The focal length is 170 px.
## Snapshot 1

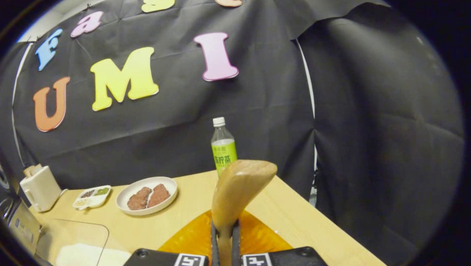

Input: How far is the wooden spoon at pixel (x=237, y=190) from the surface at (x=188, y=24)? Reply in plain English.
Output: Approximately 0.894 m.
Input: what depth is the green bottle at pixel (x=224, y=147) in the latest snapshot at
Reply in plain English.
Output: 0.395 m from the camera.
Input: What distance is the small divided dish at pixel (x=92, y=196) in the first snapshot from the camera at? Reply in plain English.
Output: Somewhere near 0.366 m.
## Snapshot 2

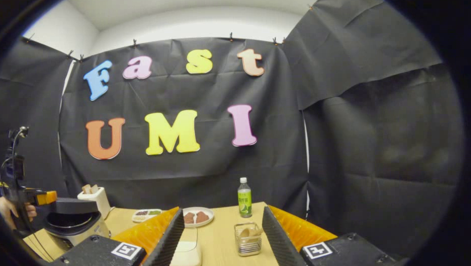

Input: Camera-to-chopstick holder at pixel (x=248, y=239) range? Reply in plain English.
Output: 0.376 m.
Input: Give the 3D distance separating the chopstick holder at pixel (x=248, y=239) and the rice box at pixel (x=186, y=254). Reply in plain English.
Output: My estimate is 0.182 m.
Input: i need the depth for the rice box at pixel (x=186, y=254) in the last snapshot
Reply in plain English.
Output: Its depth is about 0.287 m.
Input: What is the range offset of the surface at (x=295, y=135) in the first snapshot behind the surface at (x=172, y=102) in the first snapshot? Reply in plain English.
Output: By about 0.116 m.
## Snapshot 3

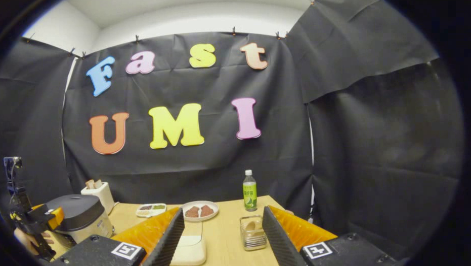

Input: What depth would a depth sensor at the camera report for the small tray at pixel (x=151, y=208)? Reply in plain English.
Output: About 0.679 m.
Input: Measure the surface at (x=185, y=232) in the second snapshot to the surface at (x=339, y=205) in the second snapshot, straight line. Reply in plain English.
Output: roughly 0.808 m
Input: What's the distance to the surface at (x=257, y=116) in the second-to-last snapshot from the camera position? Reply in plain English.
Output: About 1.096 m from the camera.
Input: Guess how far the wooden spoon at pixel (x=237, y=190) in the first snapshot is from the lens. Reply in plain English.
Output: 0.087 m, roughly.
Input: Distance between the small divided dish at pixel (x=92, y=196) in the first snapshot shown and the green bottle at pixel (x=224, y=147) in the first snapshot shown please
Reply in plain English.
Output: 0.518 m or so.
